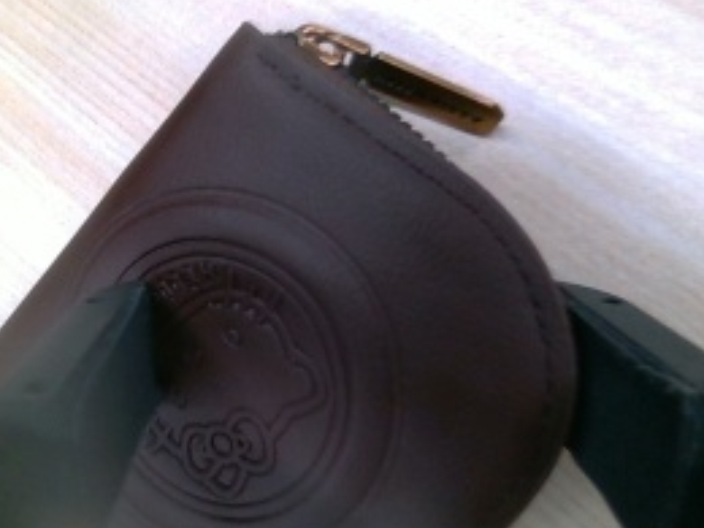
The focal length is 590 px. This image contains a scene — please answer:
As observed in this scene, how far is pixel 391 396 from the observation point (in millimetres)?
90

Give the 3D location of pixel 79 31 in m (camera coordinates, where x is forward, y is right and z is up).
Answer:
(0.123, -0.059, 0.050)

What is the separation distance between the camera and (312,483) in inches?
3.75

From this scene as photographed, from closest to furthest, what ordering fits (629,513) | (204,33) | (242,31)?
(629,513) < (242,31) < (204,33)

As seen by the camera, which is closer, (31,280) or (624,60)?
(624,60)

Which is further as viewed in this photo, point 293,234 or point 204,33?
point 204,33

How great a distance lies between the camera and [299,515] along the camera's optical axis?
9.7cm

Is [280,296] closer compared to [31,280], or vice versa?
[280,296]

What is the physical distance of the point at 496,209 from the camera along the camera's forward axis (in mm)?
85

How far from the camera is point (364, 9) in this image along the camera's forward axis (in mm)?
109

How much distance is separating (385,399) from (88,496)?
0.145 ft

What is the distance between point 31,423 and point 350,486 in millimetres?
51

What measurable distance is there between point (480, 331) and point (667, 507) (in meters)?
0.030

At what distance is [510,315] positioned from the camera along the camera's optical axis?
85 millimetres

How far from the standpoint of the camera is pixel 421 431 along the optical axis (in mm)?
90

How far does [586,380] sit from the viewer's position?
8.1 centimetres

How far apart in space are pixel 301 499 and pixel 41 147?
3.80 inches

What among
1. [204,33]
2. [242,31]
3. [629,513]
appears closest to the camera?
[629,513]

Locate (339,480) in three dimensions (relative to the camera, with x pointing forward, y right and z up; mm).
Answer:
(94, -2, -35)

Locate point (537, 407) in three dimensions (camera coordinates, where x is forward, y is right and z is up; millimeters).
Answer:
(86, 26, -20)

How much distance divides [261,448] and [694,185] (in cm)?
8.3

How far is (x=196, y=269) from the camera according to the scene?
9.6cm
